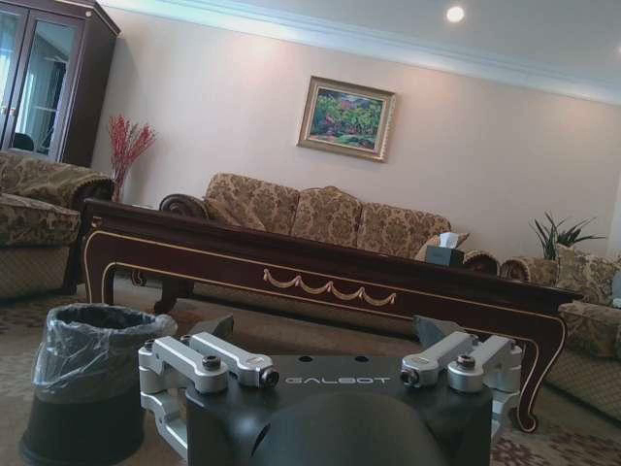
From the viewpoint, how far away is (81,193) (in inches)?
72.83

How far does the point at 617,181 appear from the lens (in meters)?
3.456

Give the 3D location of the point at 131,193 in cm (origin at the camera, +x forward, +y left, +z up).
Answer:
(336.5, 154.9, 37.1)

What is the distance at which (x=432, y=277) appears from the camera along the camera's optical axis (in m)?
1.270

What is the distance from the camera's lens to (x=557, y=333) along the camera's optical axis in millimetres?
1295

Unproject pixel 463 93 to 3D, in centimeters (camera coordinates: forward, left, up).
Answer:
(345.4, -144.0, 129.6)

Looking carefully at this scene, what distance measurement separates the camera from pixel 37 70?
3017mm

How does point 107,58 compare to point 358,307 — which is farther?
point 107,58

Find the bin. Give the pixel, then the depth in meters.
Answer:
(92, 379), 0.689 meters

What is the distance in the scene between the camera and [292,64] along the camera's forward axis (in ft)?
11.262

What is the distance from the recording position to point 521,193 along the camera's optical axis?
343.2 cm

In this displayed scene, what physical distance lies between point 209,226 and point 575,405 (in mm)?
1773

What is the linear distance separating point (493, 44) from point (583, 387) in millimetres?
2882

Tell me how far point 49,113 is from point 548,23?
3.999 metres

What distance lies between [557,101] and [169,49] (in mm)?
3582

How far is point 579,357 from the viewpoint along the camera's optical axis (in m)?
1.690

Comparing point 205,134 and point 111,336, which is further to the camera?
point 205,134

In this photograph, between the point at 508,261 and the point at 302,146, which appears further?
the point at 302,146
